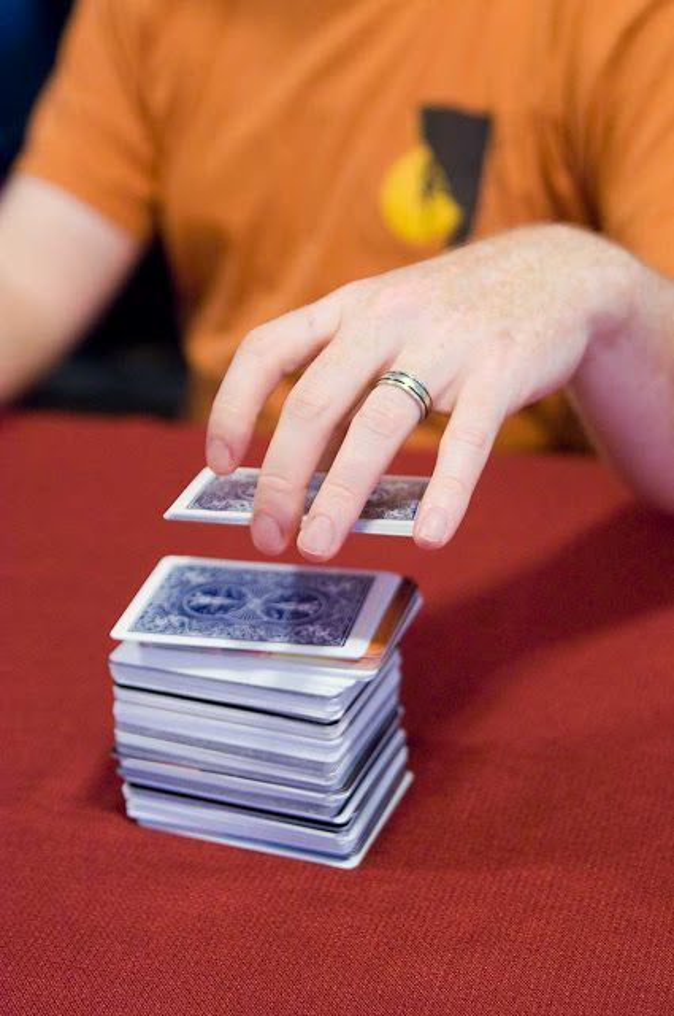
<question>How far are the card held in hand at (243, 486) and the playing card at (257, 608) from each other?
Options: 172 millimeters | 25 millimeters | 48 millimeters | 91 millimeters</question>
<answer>48 millimeters</answer>
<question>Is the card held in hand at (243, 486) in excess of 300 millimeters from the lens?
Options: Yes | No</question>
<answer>Yes</answer>
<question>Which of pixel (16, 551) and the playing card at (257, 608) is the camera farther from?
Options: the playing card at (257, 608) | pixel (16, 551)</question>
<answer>pixel (16, 551)</answer>
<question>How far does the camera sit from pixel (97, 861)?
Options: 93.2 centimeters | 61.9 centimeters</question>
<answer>61.9 centimeters</answer>
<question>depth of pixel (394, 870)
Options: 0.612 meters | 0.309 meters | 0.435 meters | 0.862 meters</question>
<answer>0.612 meters</answer>
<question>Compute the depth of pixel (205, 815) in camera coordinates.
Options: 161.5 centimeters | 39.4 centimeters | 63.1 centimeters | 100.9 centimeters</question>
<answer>63.1 centimeters</answer>
